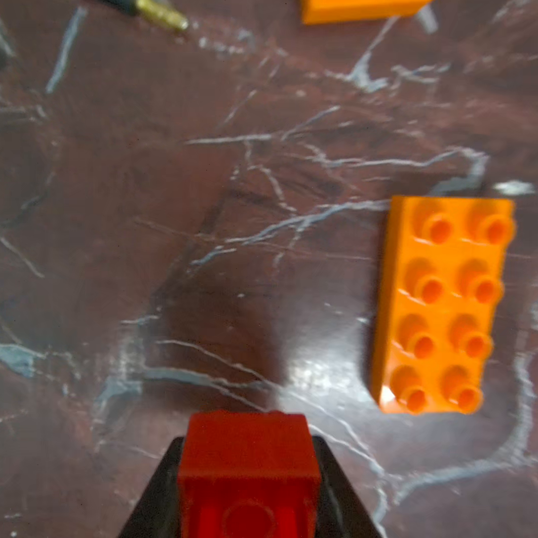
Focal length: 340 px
**Question:** If a robot correctly reported which side of the orange oblong brick at (x=443, y=303) the small red brick at (x=248, y=480) is on, what did it report, left or right?
**Answer:** left

**Question:** Seen from the camera, does reaching the orange oblong brick at (x=443, y=303) from its left put the hand between the small red brick at (x=248, y=480) and the orange oblong brick at (x=443, y=303)?
**Answer:** yes

**Question:** With a gradient filter shading the lower part of the frame, which of the small red brick at (x=248, y=480) or the orange oblong brick at (x=443, y=303) receives heavier shading?
**Answer:** the small red brick

